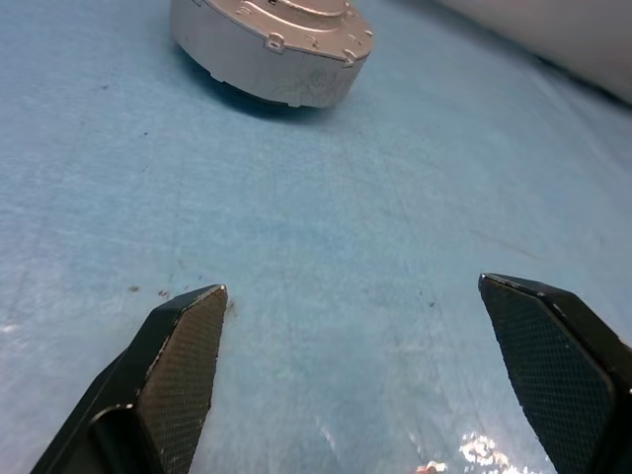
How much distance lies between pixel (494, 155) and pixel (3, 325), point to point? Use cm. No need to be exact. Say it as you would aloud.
Twenty-eight centimetres
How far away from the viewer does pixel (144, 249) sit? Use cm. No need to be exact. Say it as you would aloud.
Twelve centimetres
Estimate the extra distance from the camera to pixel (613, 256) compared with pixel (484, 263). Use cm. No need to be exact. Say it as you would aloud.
Seven centimetres
